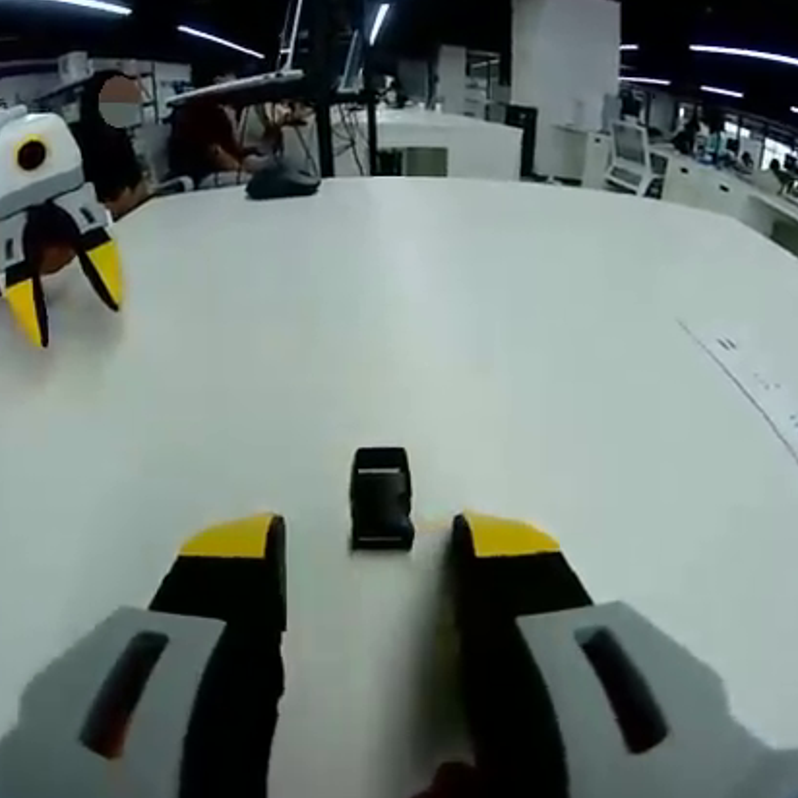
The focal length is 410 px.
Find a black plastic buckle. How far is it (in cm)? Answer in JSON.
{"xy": [380, 498], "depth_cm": 12.3}
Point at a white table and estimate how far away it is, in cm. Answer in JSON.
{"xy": [568, 347], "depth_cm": 20.7}
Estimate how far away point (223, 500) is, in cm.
13.5
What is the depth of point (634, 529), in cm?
11.3
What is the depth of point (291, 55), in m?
0.61
